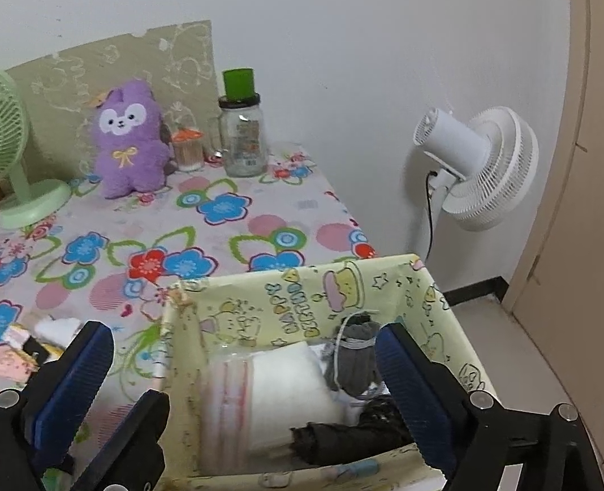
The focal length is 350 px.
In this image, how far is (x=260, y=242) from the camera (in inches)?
17.65

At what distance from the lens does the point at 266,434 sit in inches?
8.56

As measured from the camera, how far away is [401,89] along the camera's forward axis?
725 mm

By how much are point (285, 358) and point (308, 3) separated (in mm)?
638

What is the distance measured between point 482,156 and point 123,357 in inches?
28.17

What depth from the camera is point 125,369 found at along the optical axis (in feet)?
0.933

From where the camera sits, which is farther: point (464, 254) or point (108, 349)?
point (464, 254)

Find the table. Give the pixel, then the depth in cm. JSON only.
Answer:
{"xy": [190, 205], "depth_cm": 52.6}

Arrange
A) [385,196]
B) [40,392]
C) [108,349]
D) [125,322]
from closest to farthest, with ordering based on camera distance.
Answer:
1. [40,392]
2. [108,349]
3. [125,322]
4. [385,196]

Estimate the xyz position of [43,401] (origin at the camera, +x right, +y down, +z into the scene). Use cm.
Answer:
(-6.1, 4.0, 6.1)

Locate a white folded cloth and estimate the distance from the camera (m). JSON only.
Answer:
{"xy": [280, 386], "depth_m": 0.246}

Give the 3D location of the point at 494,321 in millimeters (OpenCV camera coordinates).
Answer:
(786, 306, 1236)

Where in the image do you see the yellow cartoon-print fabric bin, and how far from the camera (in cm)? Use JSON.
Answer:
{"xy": [303, 296], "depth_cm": 26.6}

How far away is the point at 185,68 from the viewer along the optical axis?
0.585 meters

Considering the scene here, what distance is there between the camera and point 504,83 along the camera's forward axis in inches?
30.33

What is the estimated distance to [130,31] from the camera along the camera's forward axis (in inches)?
20.02

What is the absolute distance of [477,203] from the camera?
643mm

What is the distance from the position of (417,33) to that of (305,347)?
0.717 m

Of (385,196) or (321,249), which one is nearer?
(321,249)

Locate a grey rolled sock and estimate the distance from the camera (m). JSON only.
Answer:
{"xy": [357, 352], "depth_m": 0.252}

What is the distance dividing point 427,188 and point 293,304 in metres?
0.549
